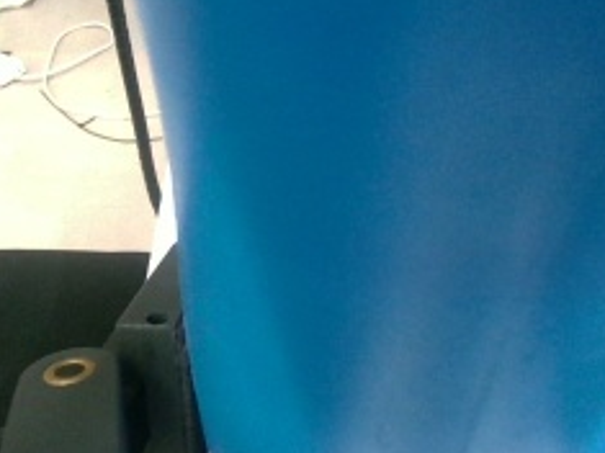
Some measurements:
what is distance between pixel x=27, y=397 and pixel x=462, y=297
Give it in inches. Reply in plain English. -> The distance of pixel x=27, y=397 from pixel x=462, y=297 is about 2.1 in.
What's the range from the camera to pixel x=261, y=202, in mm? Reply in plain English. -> In camera coordinates, pixel x=261, y=202 has a depth of 50 mm.
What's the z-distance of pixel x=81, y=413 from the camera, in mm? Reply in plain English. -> Seen from the camera, pixel x=81, y=413 lies at a depth of 66 mm.
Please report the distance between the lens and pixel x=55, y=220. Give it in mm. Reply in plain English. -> The estimated depth of pixel x=55, y=220 from the camera is 1254 mm.
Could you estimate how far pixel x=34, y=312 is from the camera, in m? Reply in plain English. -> The camera sees pixel x=34, y=312 at a depth of 0.367 m.
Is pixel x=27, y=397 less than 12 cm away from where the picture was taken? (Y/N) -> Y
